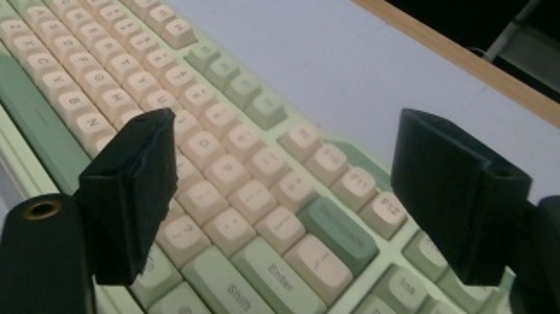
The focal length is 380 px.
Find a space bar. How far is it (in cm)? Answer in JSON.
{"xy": [63, 157], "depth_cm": 17.3}
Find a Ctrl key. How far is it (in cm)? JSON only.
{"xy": [178, 313], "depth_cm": 13.7}
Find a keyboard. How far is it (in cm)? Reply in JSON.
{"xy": [292, 249], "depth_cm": 16.5}
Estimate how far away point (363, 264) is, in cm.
16.6
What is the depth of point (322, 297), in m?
0.155
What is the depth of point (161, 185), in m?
0.087
